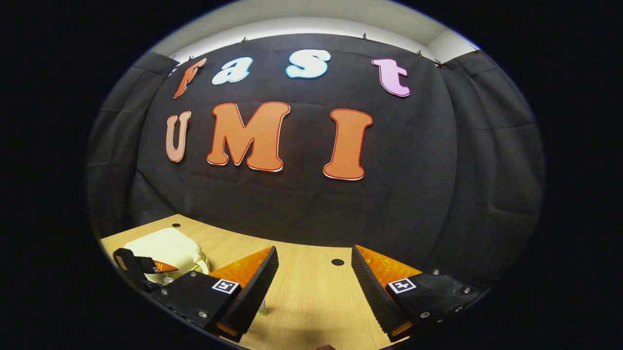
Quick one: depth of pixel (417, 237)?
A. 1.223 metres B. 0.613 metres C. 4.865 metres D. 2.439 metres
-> B
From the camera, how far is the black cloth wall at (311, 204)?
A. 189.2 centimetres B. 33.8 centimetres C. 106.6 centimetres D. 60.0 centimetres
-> D
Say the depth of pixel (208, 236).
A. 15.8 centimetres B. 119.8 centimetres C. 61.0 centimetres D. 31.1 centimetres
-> C
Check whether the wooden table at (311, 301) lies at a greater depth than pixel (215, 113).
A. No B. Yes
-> A
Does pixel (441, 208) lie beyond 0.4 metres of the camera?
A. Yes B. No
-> A
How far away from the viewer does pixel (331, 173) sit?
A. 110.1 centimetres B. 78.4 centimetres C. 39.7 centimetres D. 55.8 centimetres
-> D
